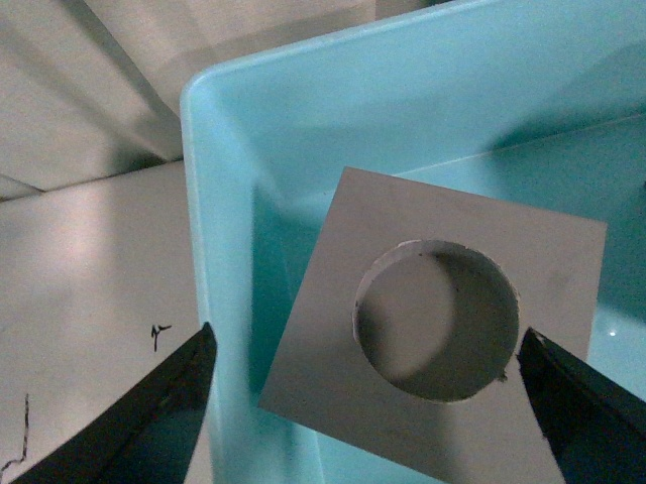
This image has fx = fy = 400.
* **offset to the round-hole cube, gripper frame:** Right: 2.7 cm, down: 1.9 cm, forward: 2.0 cm
